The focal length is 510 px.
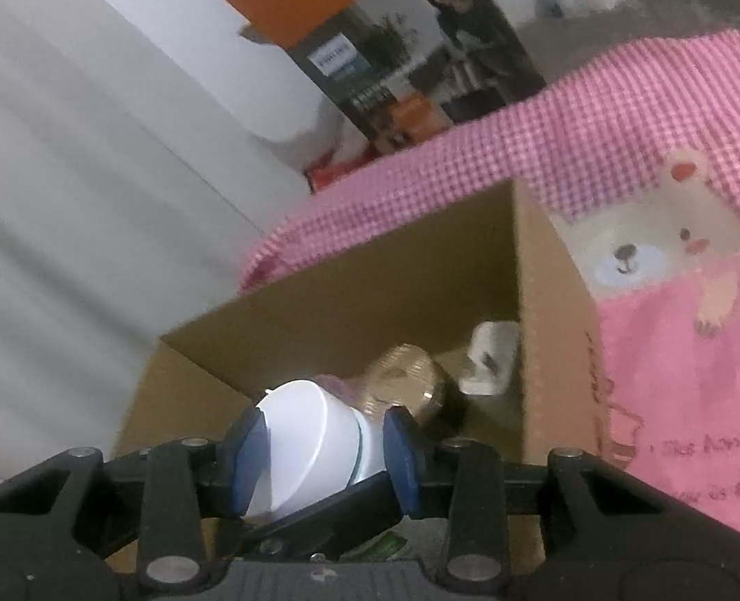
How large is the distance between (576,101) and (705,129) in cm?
12.0

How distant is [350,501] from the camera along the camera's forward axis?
0.113 meters

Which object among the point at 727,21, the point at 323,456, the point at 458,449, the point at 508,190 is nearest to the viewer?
the point at 458,449

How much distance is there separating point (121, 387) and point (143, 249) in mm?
368

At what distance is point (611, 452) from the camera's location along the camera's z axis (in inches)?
9.04

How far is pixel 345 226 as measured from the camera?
49.0 centimetres

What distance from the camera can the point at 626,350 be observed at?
0.260 metres

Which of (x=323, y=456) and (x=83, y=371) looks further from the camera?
(x=83, y=371)

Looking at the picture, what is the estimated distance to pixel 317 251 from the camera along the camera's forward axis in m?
0.509

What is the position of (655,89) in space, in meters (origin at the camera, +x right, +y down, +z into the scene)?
(0.224, -0.160, 0.333)

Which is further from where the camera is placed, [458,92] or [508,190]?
[458,92]

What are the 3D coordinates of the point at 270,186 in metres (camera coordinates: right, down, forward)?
(-0.288, -0.335, 1.474)

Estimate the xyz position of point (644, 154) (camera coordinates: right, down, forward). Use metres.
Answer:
(0.190, -0.098, 0.310)

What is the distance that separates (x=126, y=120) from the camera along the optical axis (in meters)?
1.267

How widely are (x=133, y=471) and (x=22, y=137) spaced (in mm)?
1321

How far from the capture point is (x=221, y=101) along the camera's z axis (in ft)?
4.199

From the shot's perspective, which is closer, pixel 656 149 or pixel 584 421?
pixel 584 421

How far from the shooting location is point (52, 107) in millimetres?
1094

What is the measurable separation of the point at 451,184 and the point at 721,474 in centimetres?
31.0

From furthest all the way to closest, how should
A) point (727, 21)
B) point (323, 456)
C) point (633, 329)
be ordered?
point (727, 21)
point (633, 329)
point (323, 456)

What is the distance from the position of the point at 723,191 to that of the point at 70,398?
128.6 centimetres

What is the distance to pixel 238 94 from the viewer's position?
4.395ft

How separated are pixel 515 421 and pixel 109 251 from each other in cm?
119.9
